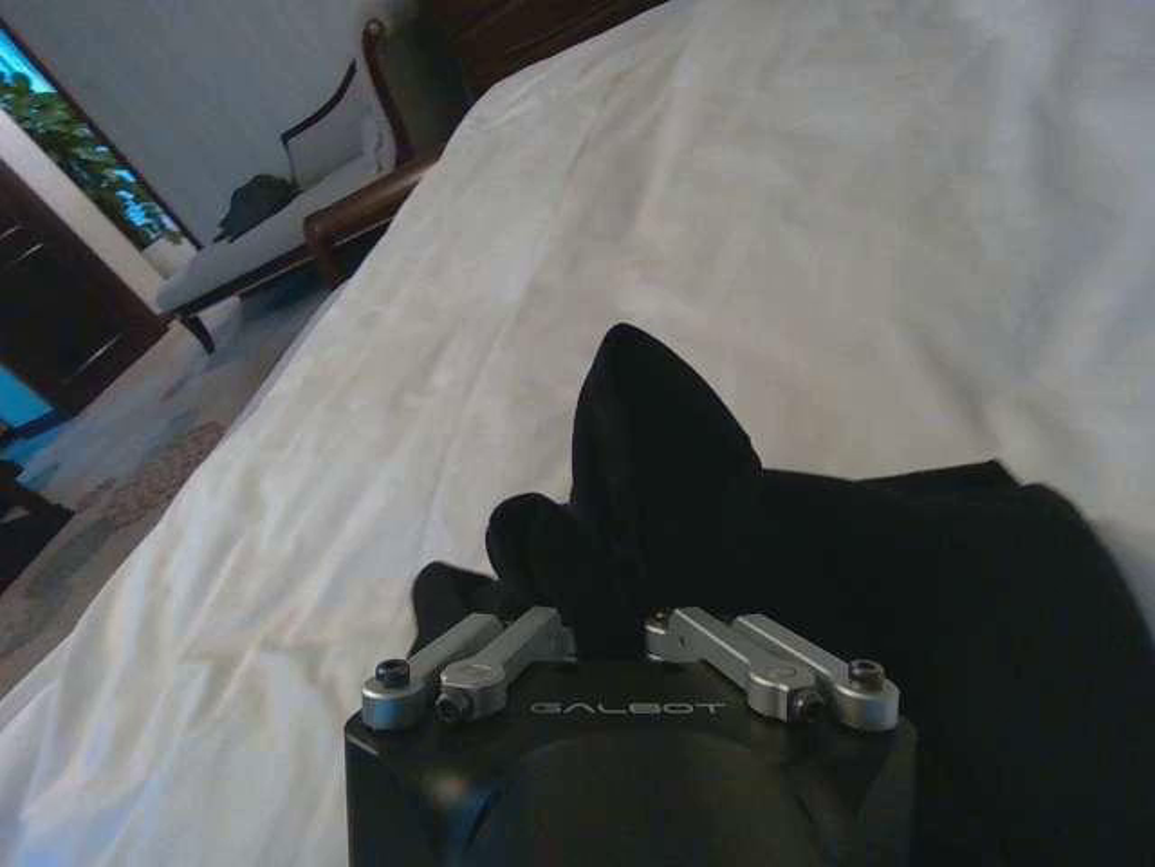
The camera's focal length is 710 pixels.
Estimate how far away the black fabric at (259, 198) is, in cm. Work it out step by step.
Actual span ≈ 42.6 cm
Edge pixels: (219, 225), (285, 181)
Span in the image = √((285 − 219)² + (225 − 181)²) = 79 px
Distance = focal length × actual span / span in the image = 710 × 42.6 / 79 = 382.9 cm
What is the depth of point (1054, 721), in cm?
19.7
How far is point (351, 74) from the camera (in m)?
3.276
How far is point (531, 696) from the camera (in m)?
0.140
